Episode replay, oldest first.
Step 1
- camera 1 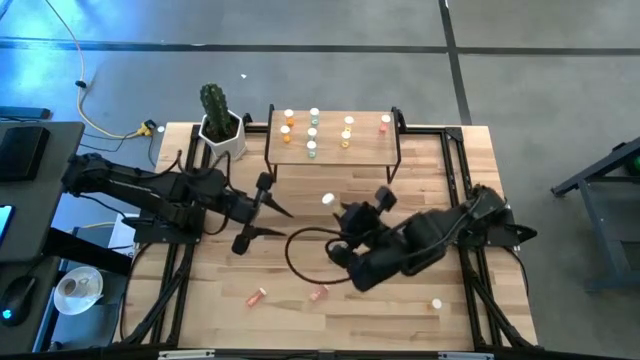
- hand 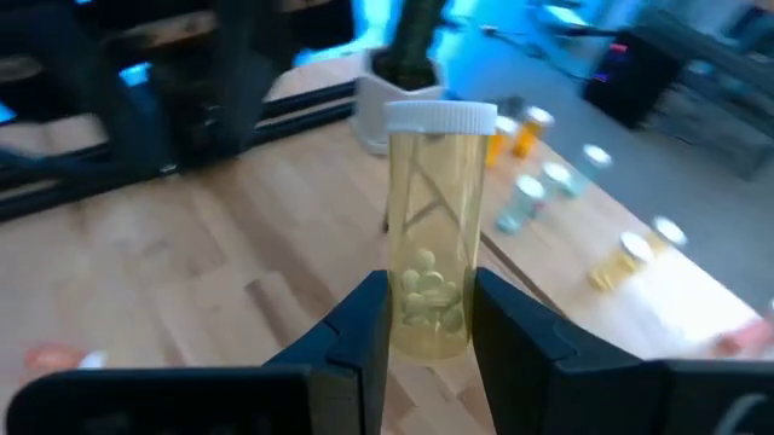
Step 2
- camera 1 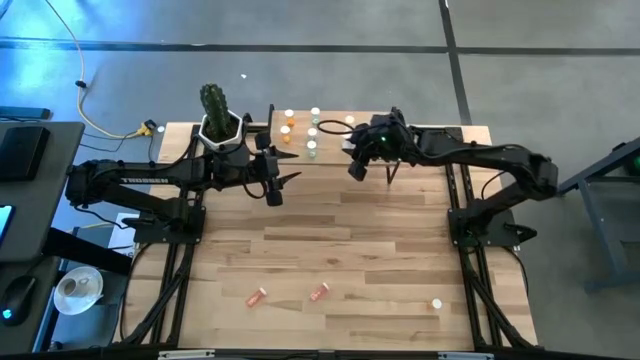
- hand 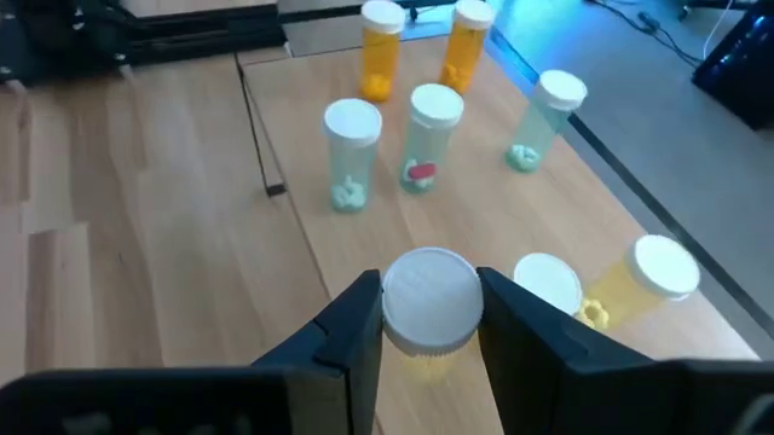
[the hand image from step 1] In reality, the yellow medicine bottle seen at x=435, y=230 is 2 centimetres wide.
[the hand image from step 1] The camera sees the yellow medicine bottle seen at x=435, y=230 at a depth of 9 centimetres.
